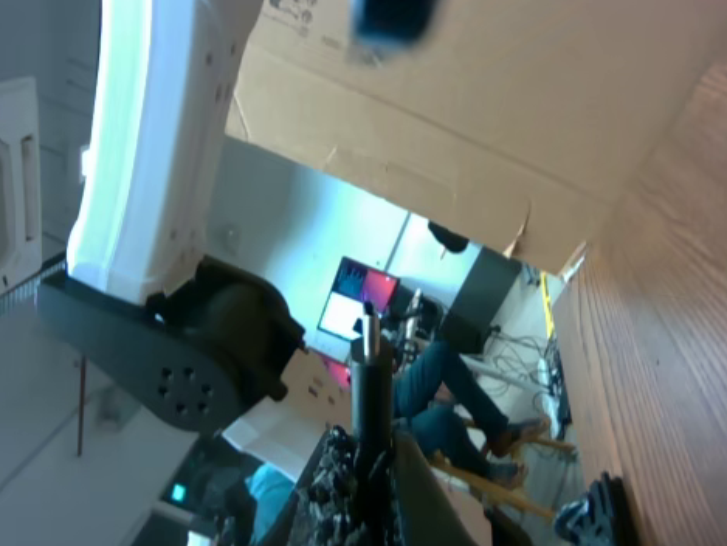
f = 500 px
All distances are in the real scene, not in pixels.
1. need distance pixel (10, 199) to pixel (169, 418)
about 91.9 inches
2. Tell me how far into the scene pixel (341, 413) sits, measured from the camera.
about 12.9 inches
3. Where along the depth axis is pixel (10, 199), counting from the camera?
about 84.5 inches
